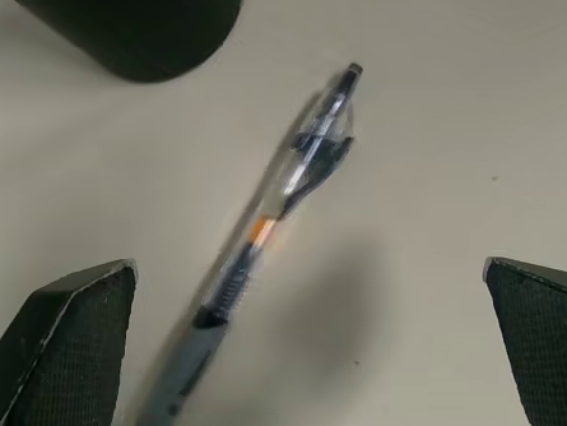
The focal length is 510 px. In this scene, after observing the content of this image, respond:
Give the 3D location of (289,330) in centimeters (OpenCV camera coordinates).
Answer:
(0.2, 3.3, 14.0)

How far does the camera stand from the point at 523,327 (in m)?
0.088

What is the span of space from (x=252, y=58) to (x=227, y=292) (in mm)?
74

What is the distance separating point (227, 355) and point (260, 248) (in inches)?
1.26

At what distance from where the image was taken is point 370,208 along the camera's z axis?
143mm

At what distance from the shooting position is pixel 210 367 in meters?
0.141

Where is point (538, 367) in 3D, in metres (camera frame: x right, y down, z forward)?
(0.042, 0.026, 0.084)

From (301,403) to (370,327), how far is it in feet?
0.091

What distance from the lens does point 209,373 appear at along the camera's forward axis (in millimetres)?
141

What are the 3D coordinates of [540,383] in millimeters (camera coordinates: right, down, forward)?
(42, 28, 83)

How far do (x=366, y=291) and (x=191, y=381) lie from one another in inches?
2.17

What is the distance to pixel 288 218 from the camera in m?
0.147

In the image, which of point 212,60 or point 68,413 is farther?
point 212,60

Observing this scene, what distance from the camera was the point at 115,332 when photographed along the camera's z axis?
8.7 cm

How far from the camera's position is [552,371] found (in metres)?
0.079

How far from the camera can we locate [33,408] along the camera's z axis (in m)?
0.059

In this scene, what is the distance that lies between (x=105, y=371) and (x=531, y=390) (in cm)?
7.2

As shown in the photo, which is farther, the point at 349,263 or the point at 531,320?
the point at 349,263

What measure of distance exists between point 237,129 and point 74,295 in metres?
0.094

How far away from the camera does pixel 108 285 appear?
0.085m

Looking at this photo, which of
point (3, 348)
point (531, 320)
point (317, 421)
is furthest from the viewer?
point (317, 421)

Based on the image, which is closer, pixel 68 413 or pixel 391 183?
pixel 68 413

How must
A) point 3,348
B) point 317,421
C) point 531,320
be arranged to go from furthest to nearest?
point 317,421, point 531,320, point 3,348
